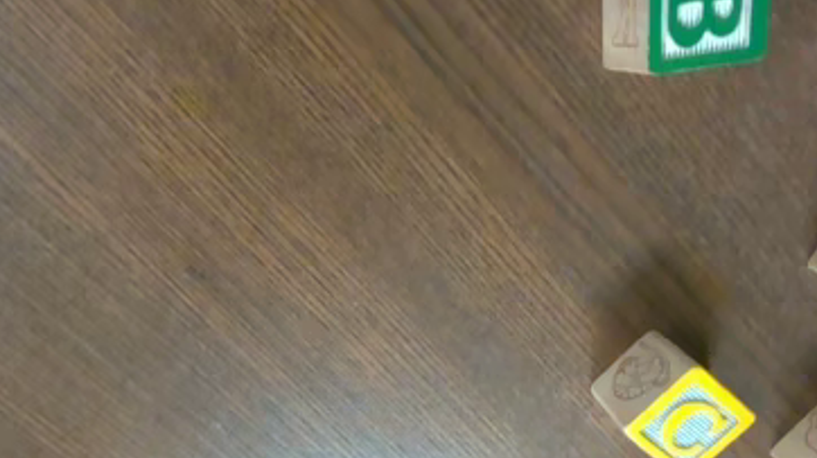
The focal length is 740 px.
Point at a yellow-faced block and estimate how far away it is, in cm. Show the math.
Pixel: (696, 420)
Edges: (654, 457), (727, 390)
Size in pixels = sqrt((727 - 654)^2 + (457 - 390)^2) = 99 px
True size ≈ 3.0 cm
Depth = focal length * true size / size in pixels = 740 * 3.0 / 99 = 22.4 cm
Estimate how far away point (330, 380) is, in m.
0.25
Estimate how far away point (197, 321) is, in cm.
24.4
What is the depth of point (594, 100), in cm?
21.8
